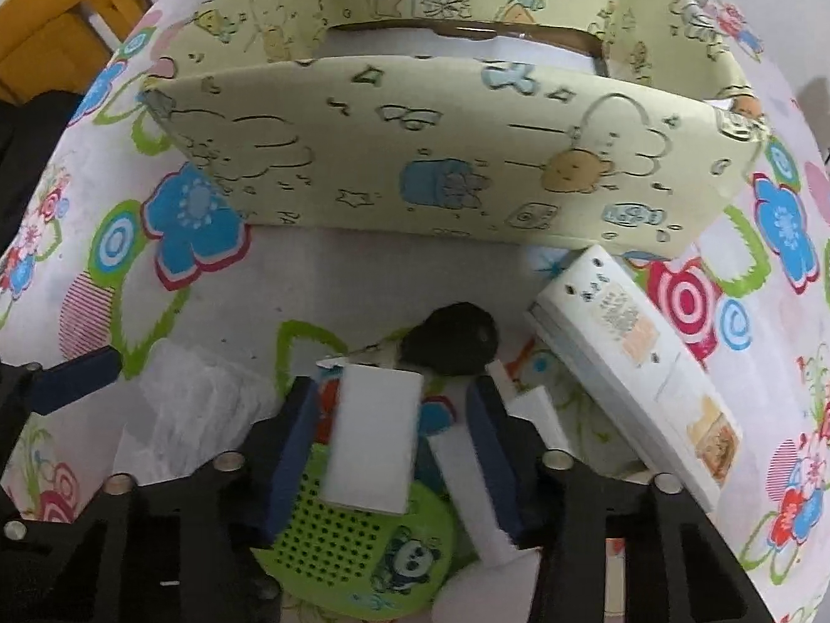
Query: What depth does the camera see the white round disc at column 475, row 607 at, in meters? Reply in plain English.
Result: Looking through the camera, the white round disc at column 475, row 607 is about 0.110m away.
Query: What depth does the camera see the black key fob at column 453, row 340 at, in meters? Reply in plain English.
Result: Looking through the camera, the black key fob at column 453, row 340 is about 0.154m away.
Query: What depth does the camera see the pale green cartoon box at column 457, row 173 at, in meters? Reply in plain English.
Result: Looking through the camera, the pale green cartoon box at column 457, row 173 is about 0.113m away.
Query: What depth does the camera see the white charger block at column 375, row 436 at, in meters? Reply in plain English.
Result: Looking through the camera, the white charger block at column 375, row 436 is about 0.110m away.
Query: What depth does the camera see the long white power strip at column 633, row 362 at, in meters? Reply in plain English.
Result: Looking through the camera, the long white power strip at column 633, row 362 is about 0.121m away.
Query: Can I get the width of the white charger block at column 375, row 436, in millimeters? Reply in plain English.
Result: The width of the white charger block at column 375, row 436 is 26mm.
